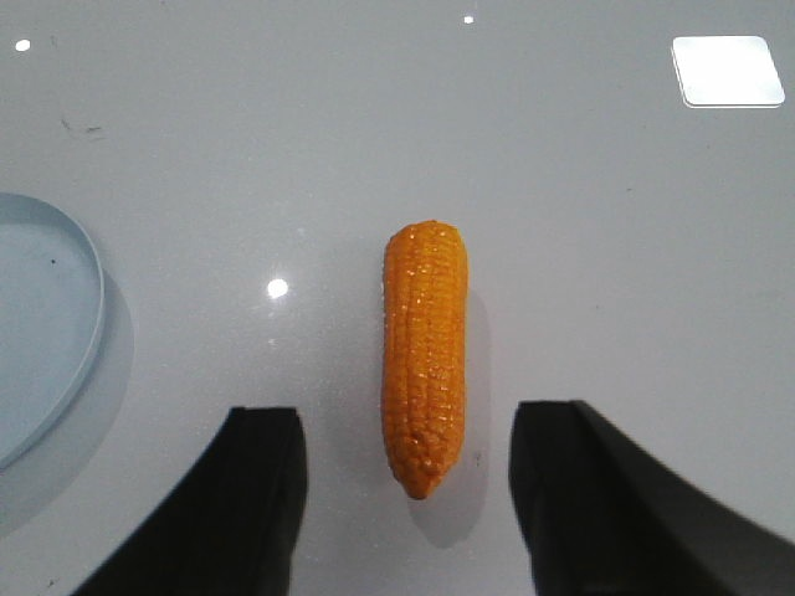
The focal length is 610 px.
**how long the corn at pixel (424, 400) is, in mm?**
134 mm

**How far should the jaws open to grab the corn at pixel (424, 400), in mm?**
37 mm

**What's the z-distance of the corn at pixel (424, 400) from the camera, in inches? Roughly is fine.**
11 in

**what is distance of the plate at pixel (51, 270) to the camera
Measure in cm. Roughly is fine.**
36 cm

